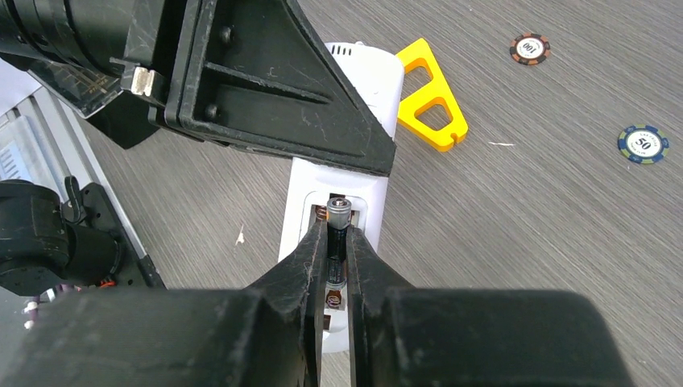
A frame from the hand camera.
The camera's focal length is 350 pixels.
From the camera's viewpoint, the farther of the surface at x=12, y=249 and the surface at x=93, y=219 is the surface at x=93, y=219.
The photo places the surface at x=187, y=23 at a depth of 4.8 inches.
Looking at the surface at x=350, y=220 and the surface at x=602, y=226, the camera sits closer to the surface at x=350, y=220.
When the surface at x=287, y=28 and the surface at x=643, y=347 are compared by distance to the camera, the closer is the surface at x=287, y=28.
